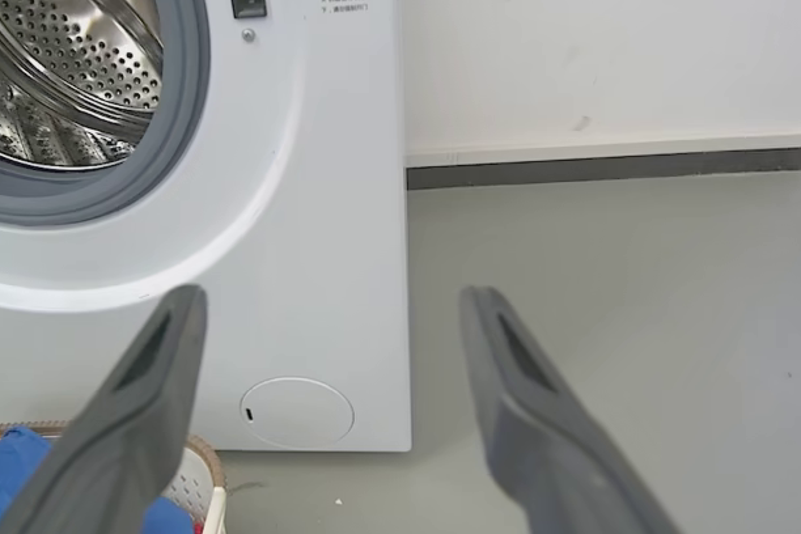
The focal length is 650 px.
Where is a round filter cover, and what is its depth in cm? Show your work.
Pixel: (297, 412)
Edge pixels: (242, 413), (354, 413)
Span in the image = 354 - 242 = 112 px
Physical span ≈ 11.2 cm
Distance = focal length × physical span / span in the image = 650 × 11.2 / 112 = 65.0 cm
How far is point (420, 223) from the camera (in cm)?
106.6
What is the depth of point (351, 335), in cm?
57.6
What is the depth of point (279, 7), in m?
0.427
